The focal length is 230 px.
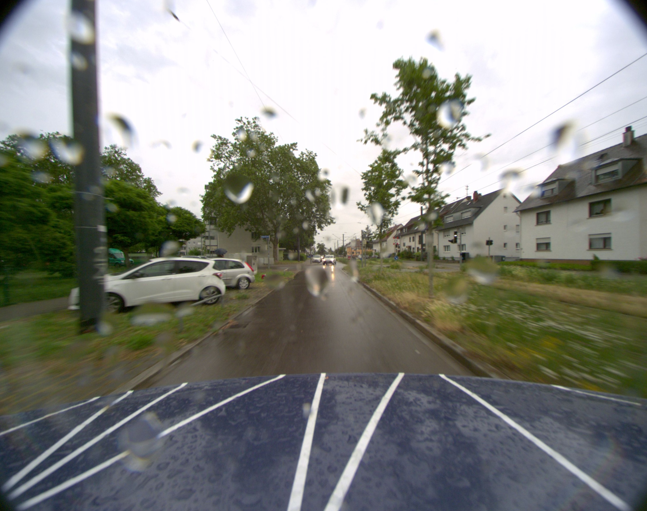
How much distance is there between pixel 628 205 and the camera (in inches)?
690

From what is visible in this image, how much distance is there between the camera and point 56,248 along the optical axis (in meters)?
10.7

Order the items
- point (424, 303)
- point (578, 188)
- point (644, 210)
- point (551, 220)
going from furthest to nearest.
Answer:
point (551, 220) → point (578, 188) → point (644, 210) → point (424, 303)

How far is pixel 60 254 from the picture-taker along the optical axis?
10.9 m

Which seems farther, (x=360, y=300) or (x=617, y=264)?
(x=617, y=264)

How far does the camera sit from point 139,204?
1074 centimetres

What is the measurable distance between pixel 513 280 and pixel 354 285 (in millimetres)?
8998

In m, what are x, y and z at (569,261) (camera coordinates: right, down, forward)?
(23.02, 0.57, 21.70)

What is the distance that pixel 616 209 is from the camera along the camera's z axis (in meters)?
18.3

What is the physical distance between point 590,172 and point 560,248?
24.2 ft

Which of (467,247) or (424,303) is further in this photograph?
(467,247)

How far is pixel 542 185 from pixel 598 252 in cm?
908

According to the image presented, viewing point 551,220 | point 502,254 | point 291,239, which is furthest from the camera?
point 291,239

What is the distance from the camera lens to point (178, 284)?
6720 millimetres

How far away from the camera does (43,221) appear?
7.47m

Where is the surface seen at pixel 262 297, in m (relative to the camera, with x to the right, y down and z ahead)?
(-2.53, 1.71, 9.43)

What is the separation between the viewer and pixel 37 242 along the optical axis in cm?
998

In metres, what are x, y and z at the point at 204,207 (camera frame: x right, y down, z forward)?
(-18.05, -7.27, 34.91)

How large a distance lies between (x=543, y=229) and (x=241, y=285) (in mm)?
30384

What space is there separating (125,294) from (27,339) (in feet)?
6.35

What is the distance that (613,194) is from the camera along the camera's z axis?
18.5 m

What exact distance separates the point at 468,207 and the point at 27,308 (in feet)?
149

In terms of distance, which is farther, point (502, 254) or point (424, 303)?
point (502, 254)
